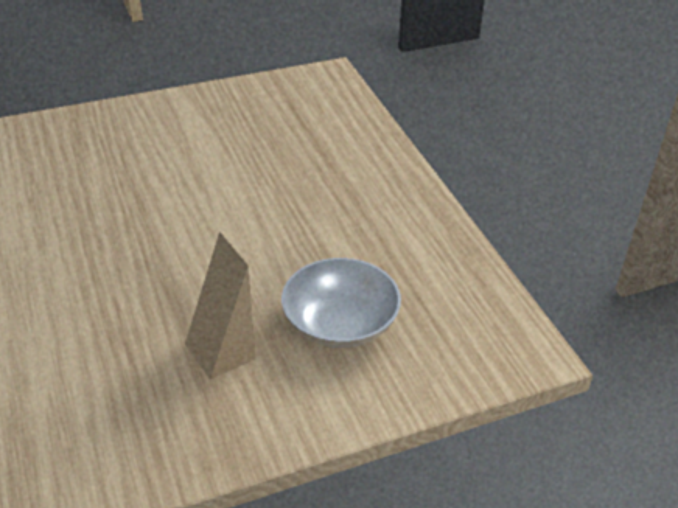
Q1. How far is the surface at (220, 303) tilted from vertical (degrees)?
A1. 22 degrees

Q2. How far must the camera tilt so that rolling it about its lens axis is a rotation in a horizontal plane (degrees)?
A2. 49 degrees

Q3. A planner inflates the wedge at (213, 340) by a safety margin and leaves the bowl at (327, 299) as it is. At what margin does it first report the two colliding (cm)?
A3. 4.4cm

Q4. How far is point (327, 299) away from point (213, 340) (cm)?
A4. 16.4cm

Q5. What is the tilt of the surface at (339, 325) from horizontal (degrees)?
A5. 0 degrees

